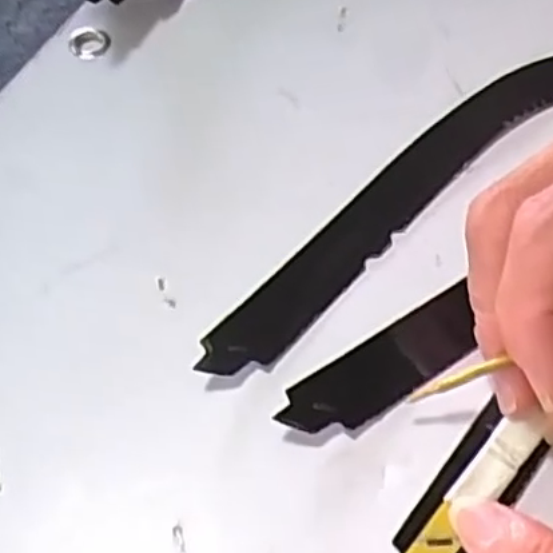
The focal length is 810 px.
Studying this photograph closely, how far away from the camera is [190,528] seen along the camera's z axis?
0.202 metres

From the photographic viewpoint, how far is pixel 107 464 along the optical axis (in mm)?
215

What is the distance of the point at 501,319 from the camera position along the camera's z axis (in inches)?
7.38

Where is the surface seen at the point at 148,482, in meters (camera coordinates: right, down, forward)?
(-0.033, 0.054, 0.211)

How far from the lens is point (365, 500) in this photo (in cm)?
20.5

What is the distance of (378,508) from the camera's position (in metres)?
0.204

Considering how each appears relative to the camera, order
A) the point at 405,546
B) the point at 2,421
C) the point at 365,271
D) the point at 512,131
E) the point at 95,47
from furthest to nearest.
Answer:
the point at 95,47, the point at 512,131, the point at 365,271, the point at 2,421, the point at 405,546

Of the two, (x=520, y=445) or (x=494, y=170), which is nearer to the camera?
(x=520, y=445)

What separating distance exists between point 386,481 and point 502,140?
12.5cm

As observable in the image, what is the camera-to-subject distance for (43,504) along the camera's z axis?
0.207m

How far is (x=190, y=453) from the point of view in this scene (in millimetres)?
215

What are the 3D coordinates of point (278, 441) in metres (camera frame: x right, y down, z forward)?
(0.000, 0.044, 0.214)

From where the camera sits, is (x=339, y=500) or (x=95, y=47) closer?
(x=339, y=500)

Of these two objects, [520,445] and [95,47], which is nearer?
[520,445]

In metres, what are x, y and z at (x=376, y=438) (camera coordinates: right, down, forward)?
(0.026, 0.043, 0.215)

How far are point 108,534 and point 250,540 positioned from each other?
36 mm

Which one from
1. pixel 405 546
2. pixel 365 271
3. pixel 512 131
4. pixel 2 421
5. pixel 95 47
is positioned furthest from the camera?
pixel 95 47

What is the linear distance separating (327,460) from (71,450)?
69 mm

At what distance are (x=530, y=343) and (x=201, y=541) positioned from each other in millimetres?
92

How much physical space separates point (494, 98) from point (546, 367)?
0.126 metres

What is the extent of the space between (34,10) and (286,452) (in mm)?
223

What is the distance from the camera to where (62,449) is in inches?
8.54

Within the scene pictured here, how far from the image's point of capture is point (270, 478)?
0.209 m
